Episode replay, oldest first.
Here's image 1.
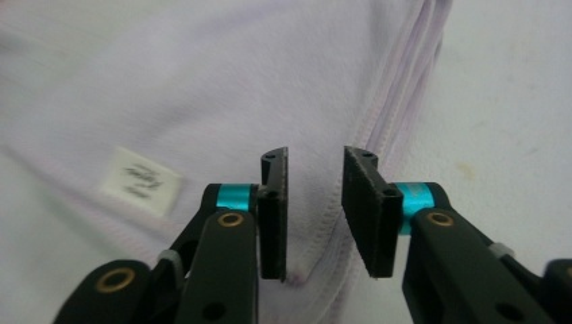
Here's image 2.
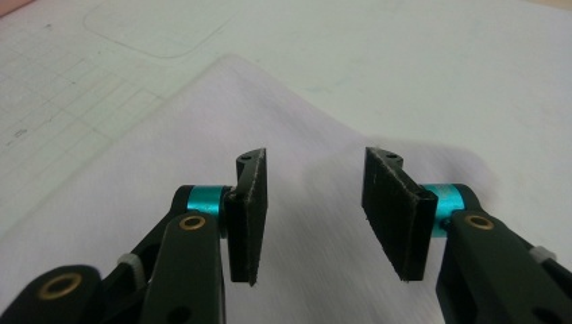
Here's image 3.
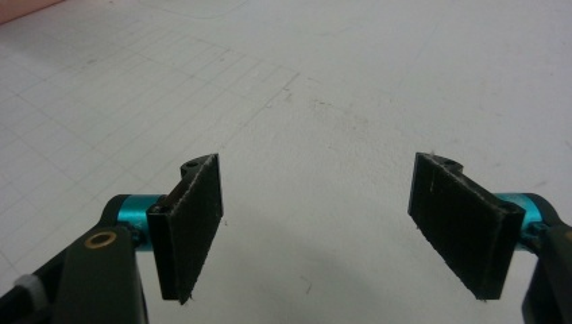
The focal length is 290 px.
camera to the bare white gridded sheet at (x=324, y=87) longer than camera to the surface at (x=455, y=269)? Yes
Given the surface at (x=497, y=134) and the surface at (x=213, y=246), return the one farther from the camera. The surface at (x=497, y=134)
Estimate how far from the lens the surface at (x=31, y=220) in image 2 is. 17.6 centimetres
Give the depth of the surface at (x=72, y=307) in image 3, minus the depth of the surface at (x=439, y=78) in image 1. -13.5 centimetres
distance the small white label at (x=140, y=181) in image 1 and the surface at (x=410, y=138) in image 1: 15.1 centimetres
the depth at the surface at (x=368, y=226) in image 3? 15.2 centimetres
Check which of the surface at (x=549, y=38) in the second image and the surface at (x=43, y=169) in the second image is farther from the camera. The surface at (x=549, y=38) in the second image
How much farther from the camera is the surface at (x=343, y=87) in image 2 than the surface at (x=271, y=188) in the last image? 5.2 centimetres
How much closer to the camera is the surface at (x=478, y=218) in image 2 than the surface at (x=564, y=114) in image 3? 12.7 centimetres
